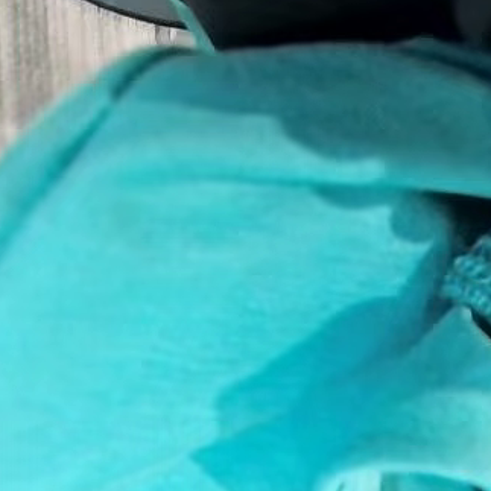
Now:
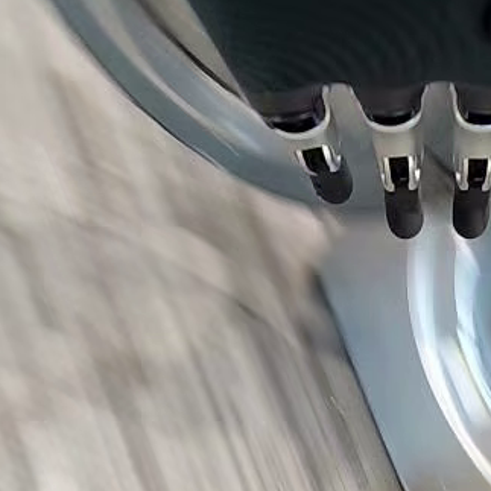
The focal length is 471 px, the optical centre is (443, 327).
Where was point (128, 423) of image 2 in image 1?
out of view
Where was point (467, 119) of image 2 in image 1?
moved
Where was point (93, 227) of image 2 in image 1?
out of view
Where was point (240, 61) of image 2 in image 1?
on the gripper
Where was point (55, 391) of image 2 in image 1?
out of view
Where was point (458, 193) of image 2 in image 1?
moved
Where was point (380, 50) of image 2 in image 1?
on the gripper
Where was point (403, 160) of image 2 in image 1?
moved
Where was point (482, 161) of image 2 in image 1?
moved
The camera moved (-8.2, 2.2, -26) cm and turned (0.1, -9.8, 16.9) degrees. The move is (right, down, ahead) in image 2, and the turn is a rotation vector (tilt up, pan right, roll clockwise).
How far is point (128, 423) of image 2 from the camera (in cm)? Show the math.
Same point in image 1: out of view, so can't triangulate
Estimated depth ≈ 54.0 cm
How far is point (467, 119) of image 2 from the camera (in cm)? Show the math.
Same point in image 1: it moved, so can't triangulate
Estimated depth ≈ 12.4 cm
